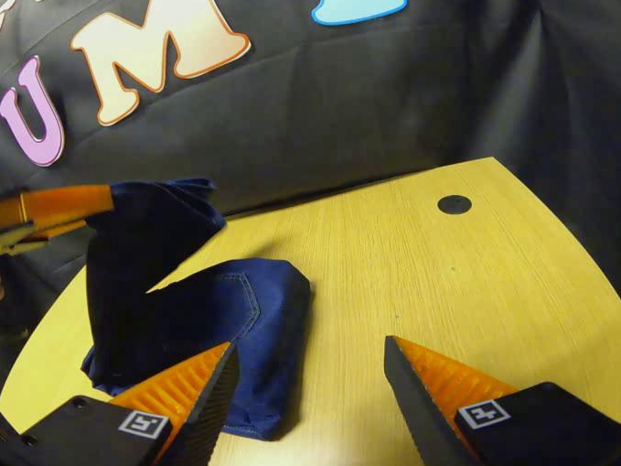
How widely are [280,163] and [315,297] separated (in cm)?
32.0

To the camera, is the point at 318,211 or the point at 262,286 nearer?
the point at 262,286

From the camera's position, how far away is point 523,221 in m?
0.354

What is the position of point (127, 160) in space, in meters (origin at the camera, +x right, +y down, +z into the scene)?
(-0.410, -0.179, 0.547)

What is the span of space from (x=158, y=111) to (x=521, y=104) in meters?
0.730

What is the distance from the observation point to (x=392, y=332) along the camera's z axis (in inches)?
11.62

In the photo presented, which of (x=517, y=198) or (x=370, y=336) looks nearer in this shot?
(x=370, y=336)

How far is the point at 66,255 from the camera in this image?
735 millimetres

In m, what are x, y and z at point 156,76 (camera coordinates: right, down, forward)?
(-0.294, -0.335, 0.427)

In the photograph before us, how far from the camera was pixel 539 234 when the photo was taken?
0.321 m

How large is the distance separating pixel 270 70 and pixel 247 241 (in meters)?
0.361

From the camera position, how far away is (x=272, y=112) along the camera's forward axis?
490 mm

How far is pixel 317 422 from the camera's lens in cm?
22.7

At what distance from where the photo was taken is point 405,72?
16.81 inches

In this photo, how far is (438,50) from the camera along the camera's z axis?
38.5cm

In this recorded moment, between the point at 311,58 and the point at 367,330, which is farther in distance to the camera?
the point at 311,58

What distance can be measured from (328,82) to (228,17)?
0.231 meters
